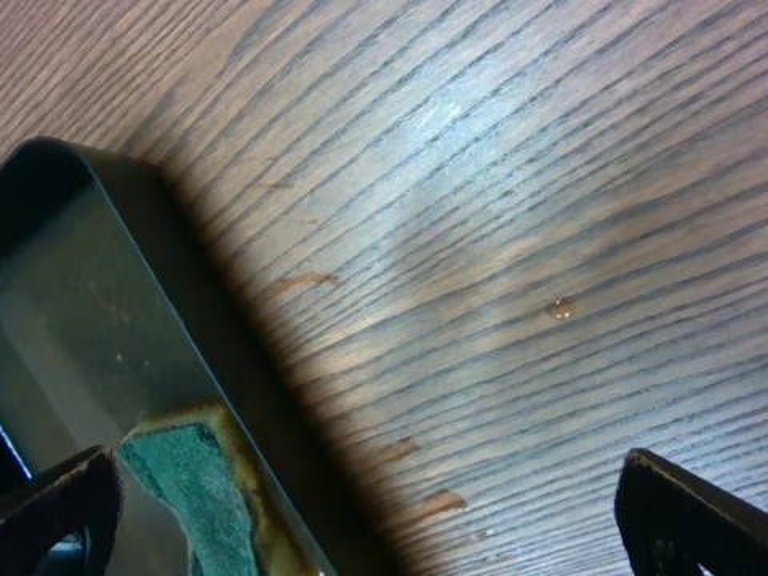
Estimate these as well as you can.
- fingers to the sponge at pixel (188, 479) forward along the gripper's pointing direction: 9.1 cm
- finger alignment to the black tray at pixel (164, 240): 7.8 cm to the left, 0.4 cm up
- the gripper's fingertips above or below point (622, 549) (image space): above
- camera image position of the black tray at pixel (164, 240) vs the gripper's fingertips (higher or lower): higher
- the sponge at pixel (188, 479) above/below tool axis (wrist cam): 9.2 cm down
